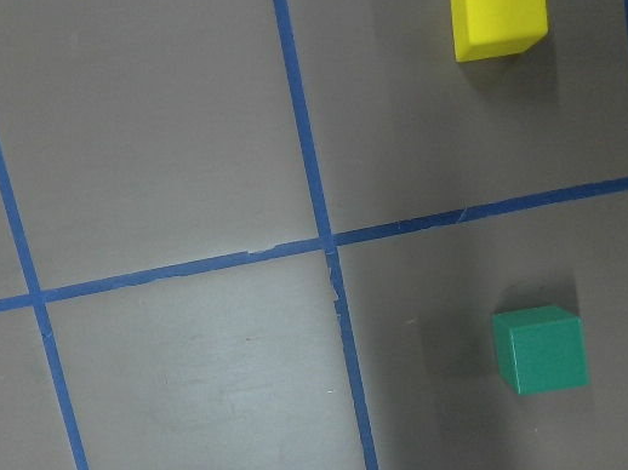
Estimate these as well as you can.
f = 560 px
1. Is the yellow block at 491,26 neither right of the centre nor in the exact middle of the photo?
A. yes B. no
B.
2. Is the yellow block at 491,26 less or more of a hazard to an arm working on the left side of the view than to one on the right?
A. more B. less
B.
